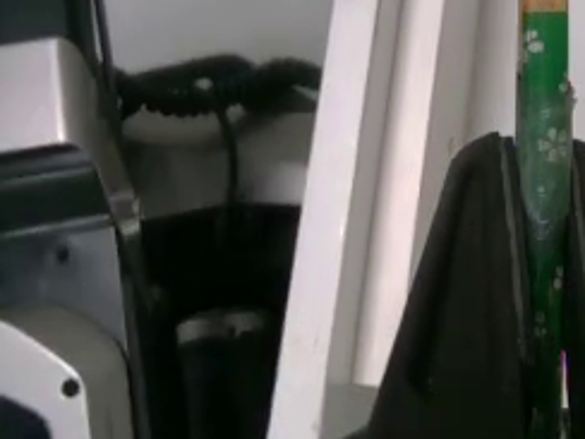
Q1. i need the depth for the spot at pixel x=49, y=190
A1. 38 centimeters

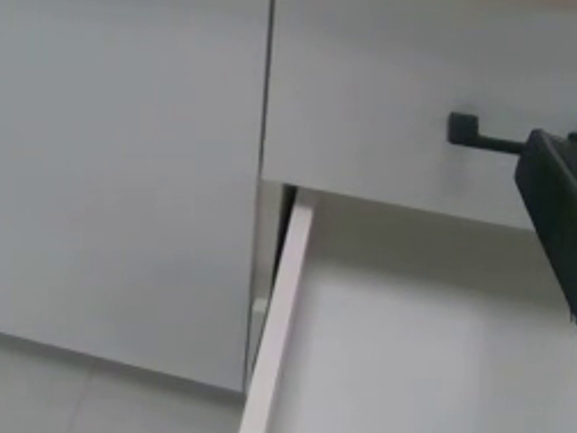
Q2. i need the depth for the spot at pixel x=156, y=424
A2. 102 centimeters

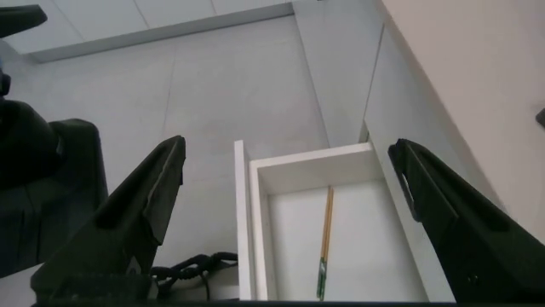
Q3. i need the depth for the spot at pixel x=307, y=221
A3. 62 centimeters

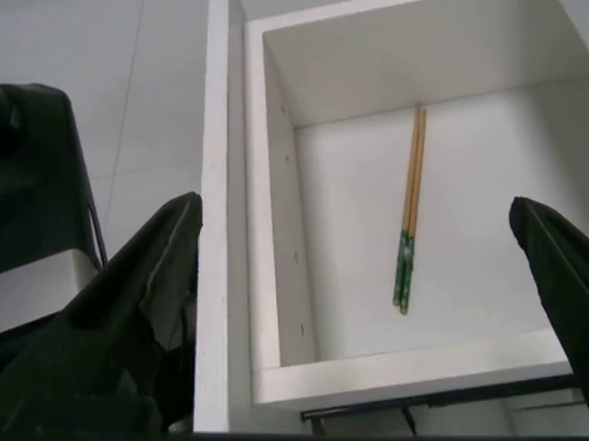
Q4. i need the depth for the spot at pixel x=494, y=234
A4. 38 centimeters

